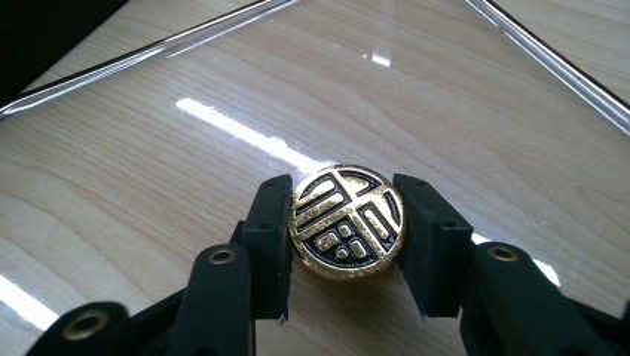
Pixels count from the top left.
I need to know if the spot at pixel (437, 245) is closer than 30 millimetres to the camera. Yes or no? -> No
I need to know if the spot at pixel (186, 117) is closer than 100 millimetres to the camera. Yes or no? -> No
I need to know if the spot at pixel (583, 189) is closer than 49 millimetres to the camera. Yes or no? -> No
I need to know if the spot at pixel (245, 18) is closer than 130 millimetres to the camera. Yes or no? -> No
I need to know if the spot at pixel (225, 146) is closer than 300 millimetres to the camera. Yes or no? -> Yes
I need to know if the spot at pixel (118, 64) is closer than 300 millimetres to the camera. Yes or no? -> Yes
